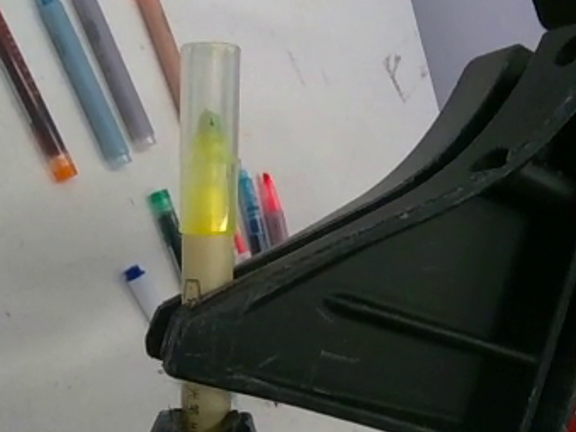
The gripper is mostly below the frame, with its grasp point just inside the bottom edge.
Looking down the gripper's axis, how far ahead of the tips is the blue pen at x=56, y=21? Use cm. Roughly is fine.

roughly 22 centimetres

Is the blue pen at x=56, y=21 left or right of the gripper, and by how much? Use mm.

80 millimetres to the left

